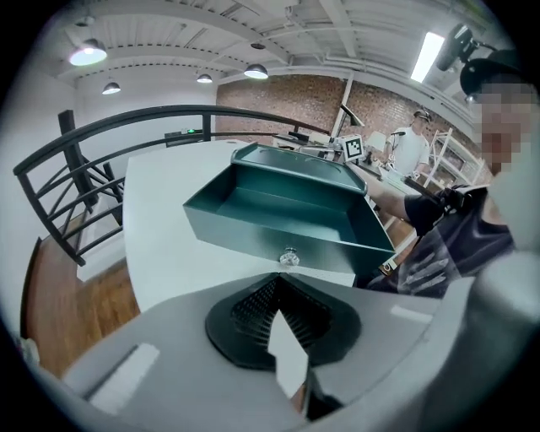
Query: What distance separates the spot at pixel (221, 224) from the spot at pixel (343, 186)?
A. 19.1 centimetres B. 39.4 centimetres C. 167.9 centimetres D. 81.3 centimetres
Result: A. 19.1 centimetres
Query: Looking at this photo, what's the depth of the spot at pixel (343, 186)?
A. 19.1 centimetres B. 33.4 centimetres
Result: A. 19.1 centimetres
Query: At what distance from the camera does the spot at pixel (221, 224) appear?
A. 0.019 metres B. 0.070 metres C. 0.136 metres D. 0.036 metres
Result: C. 0.136 metres
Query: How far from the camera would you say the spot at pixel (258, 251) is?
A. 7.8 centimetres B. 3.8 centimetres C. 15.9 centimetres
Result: C. 15.9 centimetres
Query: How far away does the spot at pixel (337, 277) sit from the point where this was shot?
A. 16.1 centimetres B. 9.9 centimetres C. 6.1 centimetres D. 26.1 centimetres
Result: A. 16.1 centimetres
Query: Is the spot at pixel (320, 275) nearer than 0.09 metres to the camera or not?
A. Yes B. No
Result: B. No
